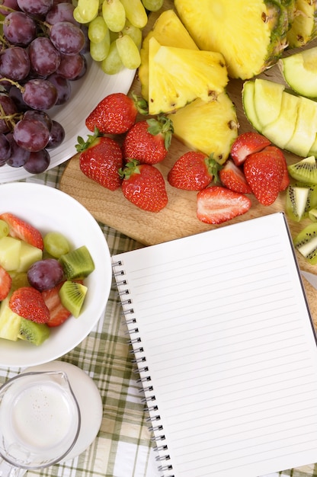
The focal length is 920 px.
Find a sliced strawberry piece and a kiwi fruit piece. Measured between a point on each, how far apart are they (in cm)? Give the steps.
Sliced strawberry piece: at (220, 204), depth ~ 69.6 cm
Kiwi fruit piece: at (72, 296), depth ~ 66.2 cm
Difference in the image plane ~ 12.8 cm
Depth difference = 69.6 - 66.2 = 3.4 cm
Total distance = sqrt(difference in the image plane**2 + depth difference**2) = sqrt(12.8**2 + 3.4**2) = 13.2 cm
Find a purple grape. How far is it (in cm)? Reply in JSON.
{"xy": [43, 56], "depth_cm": 63.9}
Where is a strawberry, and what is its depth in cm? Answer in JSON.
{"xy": [116, 113], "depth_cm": 68.3}
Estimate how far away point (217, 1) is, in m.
0.666
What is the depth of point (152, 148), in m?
0.681
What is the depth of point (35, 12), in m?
0.640
